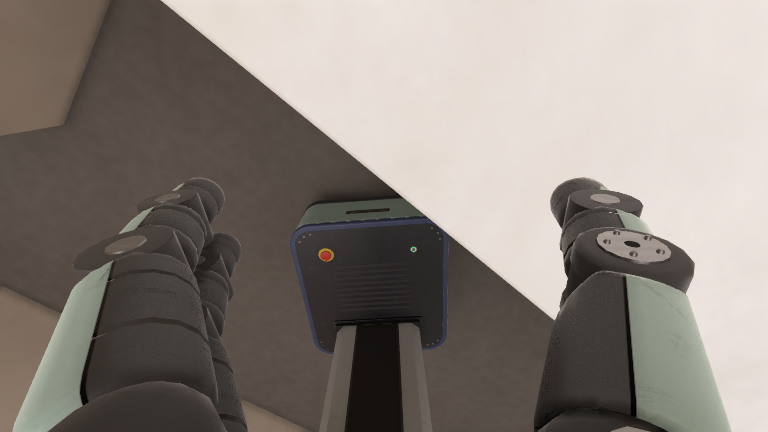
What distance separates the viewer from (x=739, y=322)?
16.23 inches

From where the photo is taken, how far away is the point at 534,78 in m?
0.283

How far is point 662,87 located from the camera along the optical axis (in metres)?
0.286

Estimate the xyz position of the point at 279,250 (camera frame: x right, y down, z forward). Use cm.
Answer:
(-42.6, 14.1, 123.9)

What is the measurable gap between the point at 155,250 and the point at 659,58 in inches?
15.61

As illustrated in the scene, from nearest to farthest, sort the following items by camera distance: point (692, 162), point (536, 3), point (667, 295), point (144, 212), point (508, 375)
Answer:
point (667, 295) → point (144, 212) → point (536, 3) → point (692, 162) → point (508, 375)

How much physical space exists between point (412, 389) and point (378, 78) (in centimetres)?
80.6

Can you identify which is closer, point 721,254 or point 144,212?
point 144,212

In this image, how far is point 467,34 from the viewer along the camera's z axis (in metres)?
0.268

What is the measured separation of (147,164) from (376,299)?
0.944 m

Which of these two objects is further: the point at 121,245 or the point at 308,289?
the point at 308,289

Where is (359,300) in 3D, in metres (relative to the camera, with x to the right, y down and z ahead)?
(-0.082, 0.283, 1.017)

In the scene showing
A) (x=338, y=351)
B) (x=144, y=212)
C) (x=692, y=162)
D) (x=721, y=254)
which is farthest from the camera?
(x=338, y=351)

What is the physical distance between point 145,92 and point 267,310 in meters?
0.950

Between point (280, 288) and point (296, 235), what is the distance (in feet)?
1.714

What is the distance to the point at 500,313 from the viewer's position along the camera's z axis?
1.378 m

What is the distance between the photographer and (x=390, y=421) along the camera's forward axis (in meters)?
0.749

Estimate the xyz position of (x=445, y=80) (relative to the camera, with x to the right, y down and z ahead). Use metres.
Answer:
(0.058, -0.127, 0.284)

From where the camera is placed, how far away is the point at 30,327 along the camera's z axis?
1.295 m

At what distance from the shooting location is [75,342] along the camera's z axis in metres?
0.053

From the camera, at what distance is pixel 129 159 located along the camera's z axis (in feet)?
3.534

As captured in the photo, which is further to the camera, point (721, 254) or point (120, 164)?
point (120, 164)

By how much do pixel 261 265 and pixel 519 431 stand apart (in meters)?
1.744
